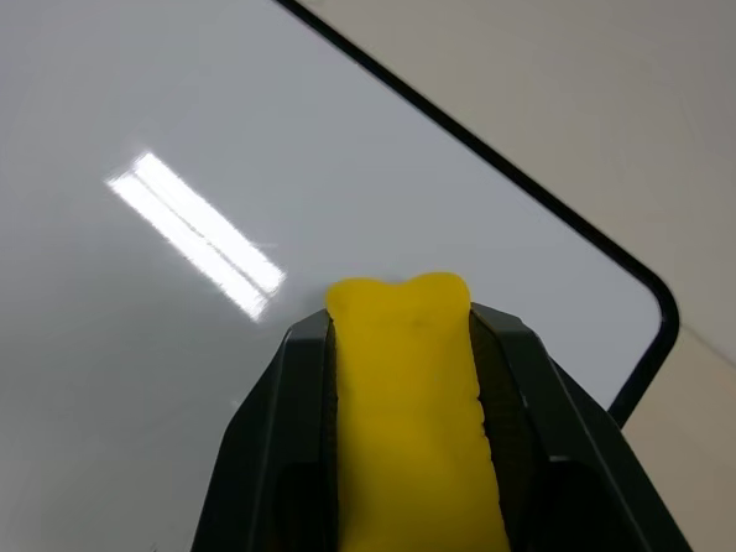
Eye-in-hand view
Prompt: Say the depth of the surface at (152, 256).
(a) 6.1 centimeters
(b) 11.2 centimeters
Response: b

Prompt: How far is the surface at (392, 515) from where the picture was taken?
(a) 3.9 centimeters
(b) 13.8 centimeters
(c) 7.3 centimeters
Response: c

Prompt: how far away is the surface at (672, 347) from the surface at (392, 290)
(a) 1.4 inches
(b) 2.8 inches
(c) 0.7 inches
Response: b

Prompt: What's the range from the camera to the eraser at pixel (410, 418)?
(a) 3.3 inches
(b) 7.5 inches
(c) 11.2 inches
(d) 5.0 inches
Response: a

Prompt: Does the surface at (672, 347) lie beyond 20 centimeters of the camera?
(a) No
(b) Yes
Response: a

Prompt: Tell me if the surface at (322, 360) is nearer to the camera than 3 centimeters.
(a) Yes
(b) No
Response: b

